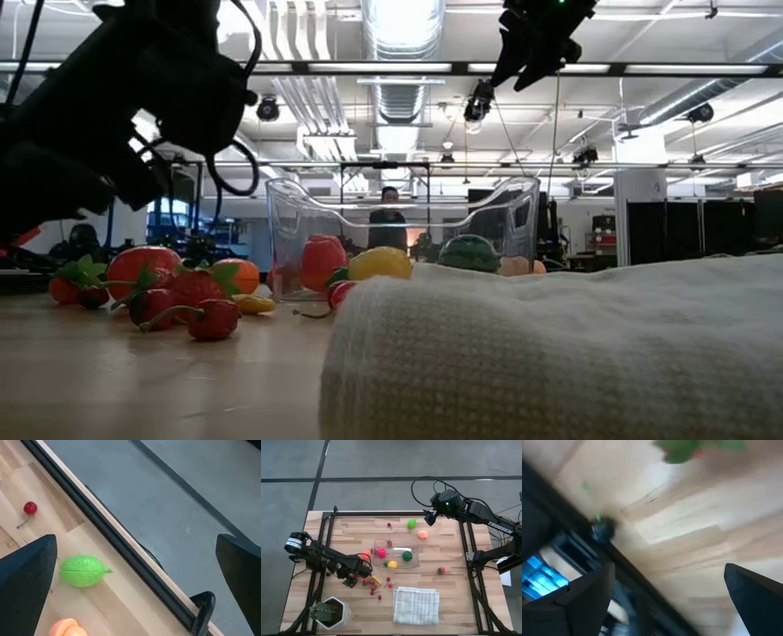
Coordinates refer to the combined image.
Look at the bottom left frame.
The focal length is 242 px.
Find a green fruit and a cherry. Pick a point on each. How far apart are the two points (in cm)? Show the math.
Green fruit: pixel (83, 571), depth ≈ 36.2 cm
Cherry: pixel (29, 508), depth ≈ 42.4 cm
Gap across the image ≈ 13.9 cm
Depth gap = 42.4 - 36.2 = 6.2 cm
Distance = √(gap across the image² + depth gap²) = √(13.9² + 6.2²) = 15.2 cm
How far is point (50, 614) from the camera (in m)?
0.356
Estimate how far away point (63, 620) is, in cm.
32.5
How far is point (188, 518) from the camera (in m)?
1.648
